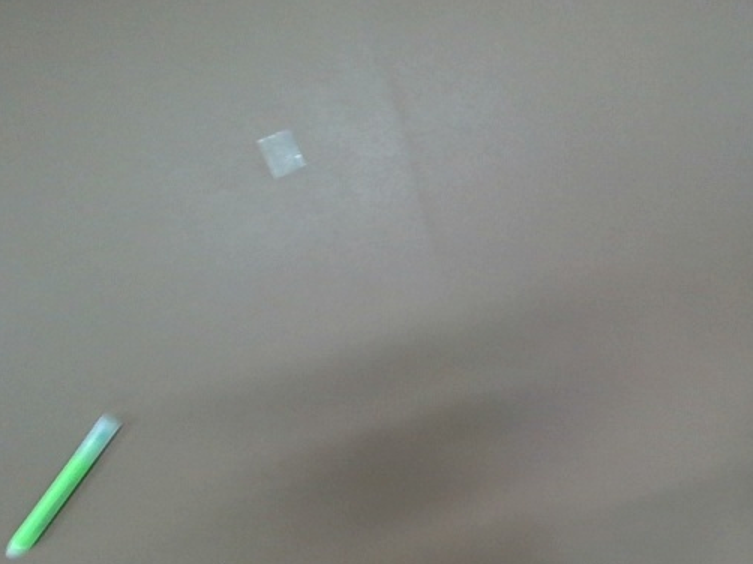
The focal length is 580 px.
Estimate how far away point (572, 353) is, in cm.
50.1
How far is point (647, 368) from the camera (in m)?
0.514
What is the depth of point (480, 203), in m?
0.465
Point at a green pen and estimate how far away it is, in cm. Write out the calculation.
Location: (62, 489)
Opposite edges: (11, 557), (114, 417)
Size in the image = √((114 - 11)² + (557 - 417)²) = 174 px
True size ≈ 14.7 cm
Distance from the camera = focal length · true size / size in the image = 580 · 14.7 / 174 = 49.0 cm
